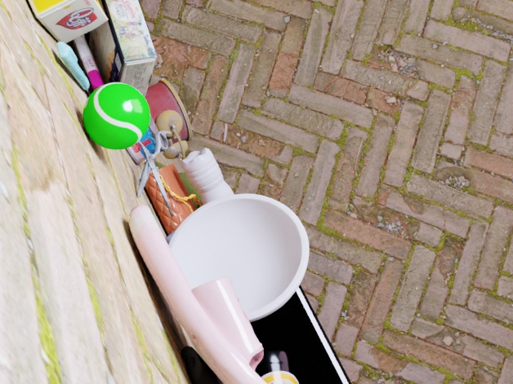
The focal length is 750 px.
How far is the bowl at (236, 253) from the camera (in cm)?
77.1
